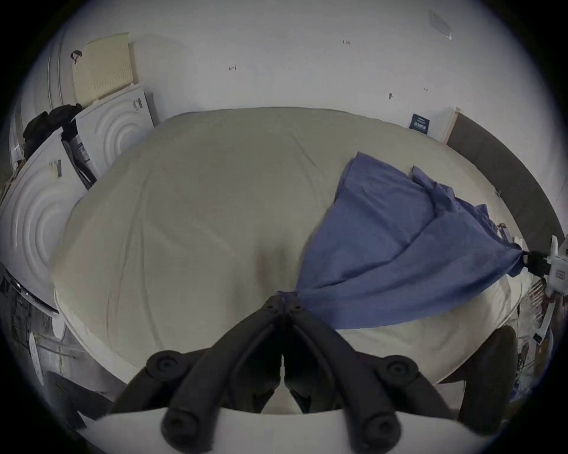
Measured from the camera, the surface at (199, 338) is 15.3cm away.
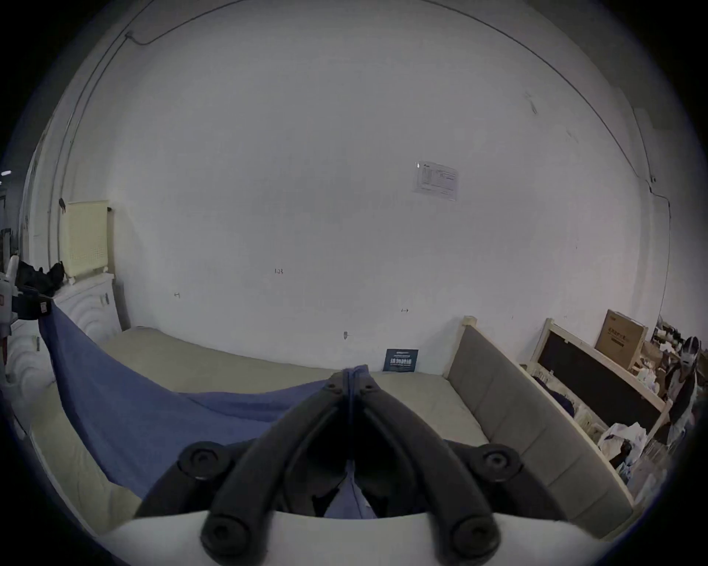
Measured from the camera, the surface at (462, 344) is 93.3cm away.
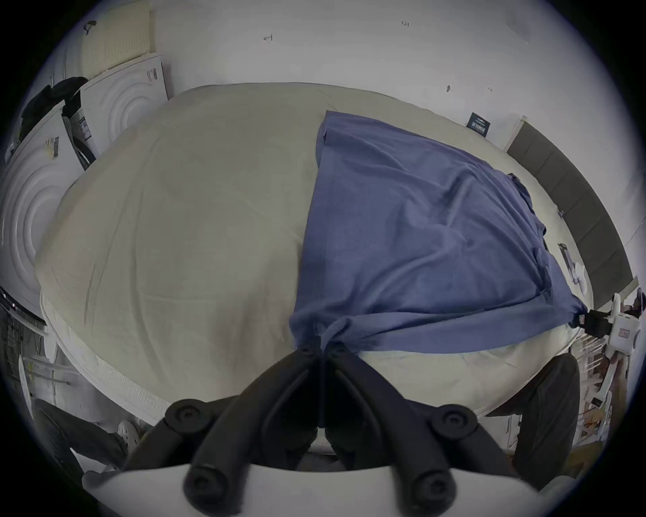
Measured from the camera, the surface at (351, 263) is 17.6cm away.
